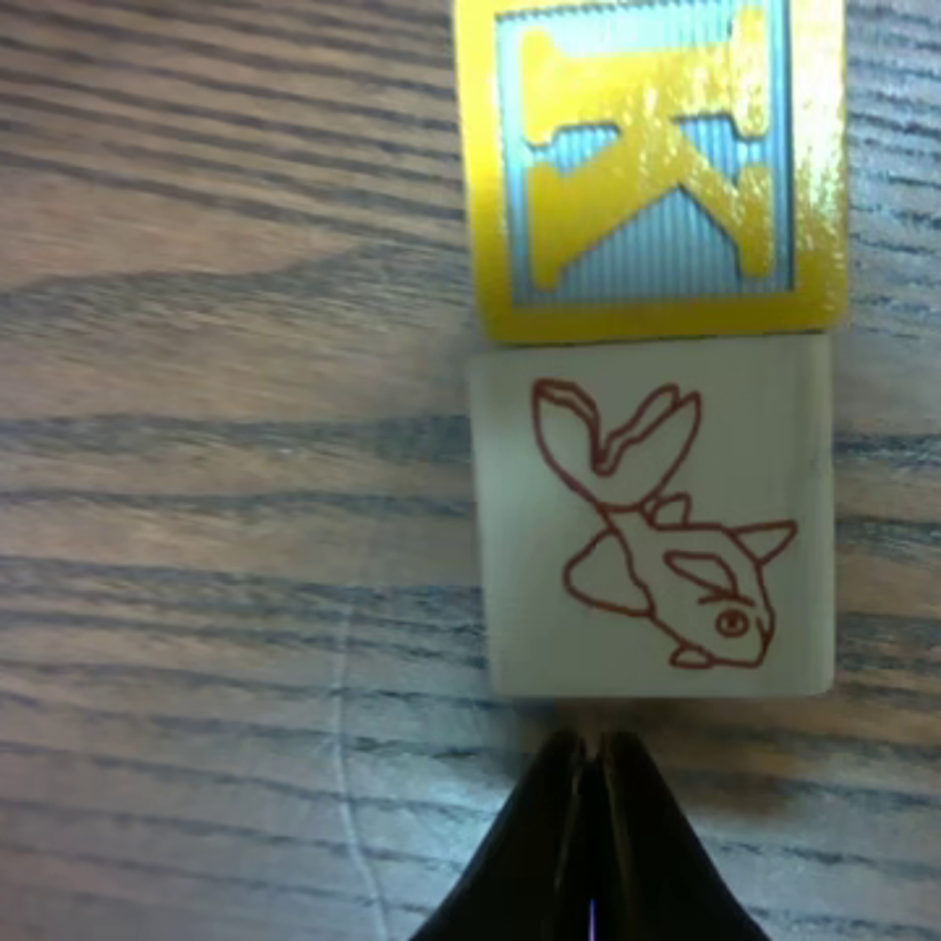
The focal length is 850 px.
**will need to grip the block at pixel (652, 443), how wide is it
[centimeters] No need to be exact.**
3cm

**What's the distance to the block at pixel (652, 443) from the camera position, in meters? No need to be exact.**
0.07m

